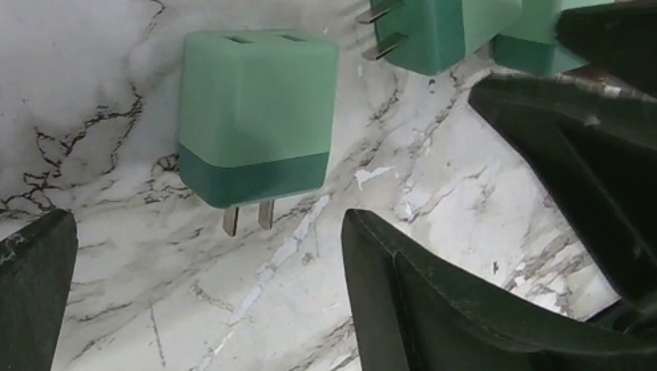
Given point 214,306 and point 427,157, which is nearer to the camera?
point 214,306

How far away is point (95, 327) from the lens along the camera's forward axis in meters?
0.179

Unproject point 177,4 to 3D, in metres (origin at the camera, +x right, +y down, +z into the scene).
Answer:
(-0.042, -0.050, 0.152)

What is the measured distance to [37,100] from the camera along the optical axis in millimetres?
138

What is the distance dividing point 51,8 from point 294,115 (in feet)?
0.227

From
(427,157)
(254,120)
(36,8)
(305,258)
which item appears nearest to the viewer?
(36,8)

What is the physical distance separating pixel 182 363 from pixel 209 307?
2.4 centimetres

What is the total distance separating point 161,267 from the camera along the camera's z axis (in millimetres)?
186

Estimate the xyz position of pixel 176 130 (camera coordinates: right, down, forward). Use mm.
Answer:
(-46, -16, 168)

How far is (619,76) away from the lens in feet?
0.663

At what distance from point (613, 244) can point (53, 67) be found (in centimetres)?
16.3

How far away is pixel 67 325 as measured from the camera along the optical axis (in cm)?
17.2

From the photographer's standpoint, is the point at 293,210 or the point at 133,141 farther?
the point at 293,210

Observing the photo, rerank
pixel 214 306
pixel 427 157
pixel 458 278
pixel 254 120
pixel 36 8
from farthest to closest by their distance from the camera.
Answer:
pixel 427 157 > pixel 214 306 > pixel 254 120 > pixel 36 8 > pixel 458 278

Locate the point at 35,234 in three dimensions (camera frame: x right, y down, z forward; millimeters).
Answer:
(-62, 11, 114)

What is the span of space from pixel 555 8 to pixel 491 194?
0.331 feet

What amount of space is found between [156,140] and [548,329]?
0.120m

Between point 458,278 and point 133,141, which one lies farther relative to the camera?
point 133,141

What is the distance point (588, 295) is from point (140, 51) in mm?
375

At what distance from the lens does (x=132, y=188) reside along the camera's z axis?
0.547 feet

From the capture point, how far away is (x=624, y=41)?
0.629 feet

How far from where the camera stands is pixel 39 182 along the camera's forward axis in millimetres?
147

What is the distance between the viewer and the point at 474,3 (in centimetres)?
18.8
